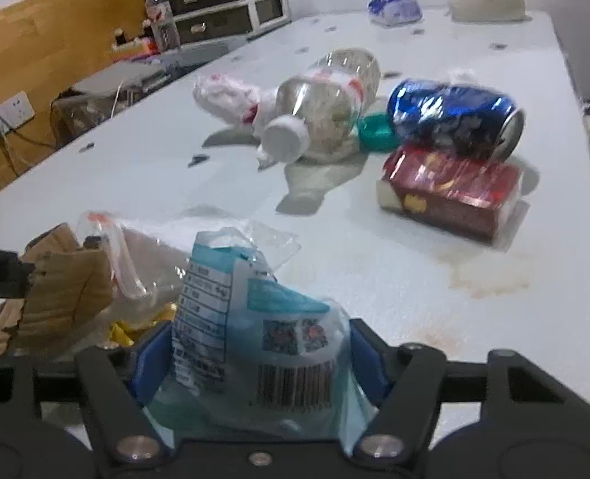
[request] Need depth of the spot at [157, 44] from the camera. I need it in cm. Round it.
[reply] About 113 cm
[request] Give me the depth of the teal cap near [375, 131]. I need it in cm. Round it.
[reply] About 35 cm
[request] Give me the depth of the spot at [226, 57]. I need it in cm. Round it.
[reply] About 85 cm
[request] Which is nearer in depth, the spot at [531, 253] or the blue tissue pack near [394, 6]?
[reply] The spot at [531, 253]
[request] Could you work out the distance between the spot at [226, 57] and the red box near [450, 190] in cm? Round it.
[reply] About 75 cm
